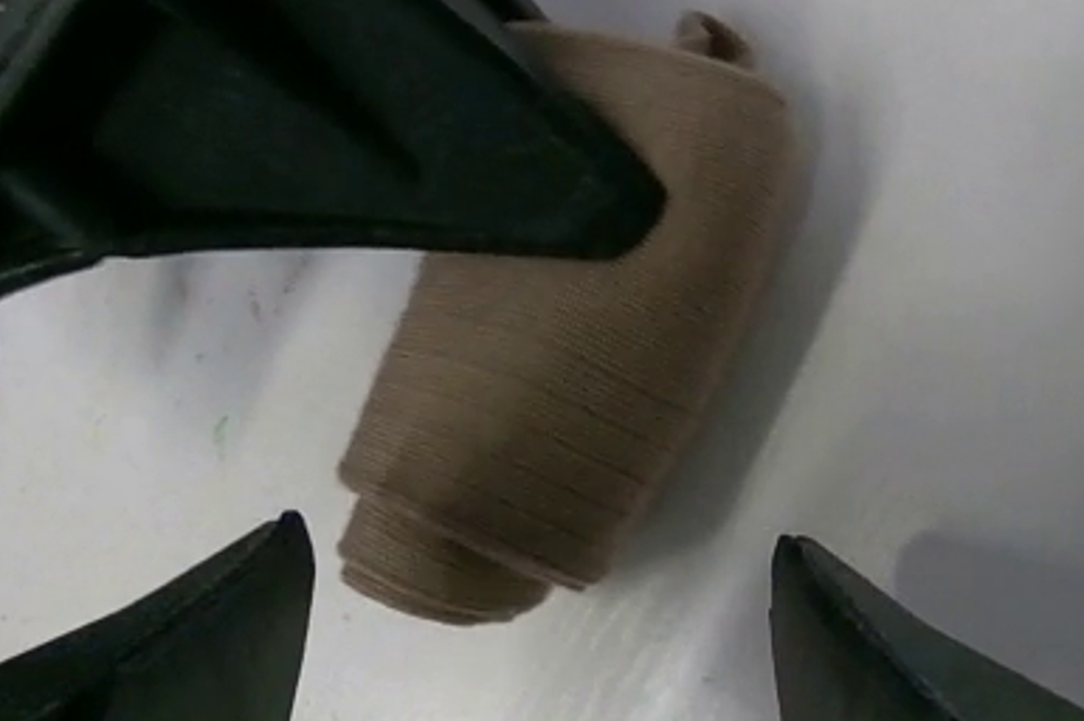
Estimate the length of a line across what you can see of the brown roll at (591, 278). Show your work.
Actual span ≈ 11.0 cm
Edges: (451, 621), (699, 14)
Apparent span = √((699 − 451)² + (621 − 14)²) = 656 px
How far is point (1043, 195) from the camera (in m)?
0.17
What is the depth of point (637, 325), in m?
0.17
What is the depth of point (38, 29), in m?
0.14
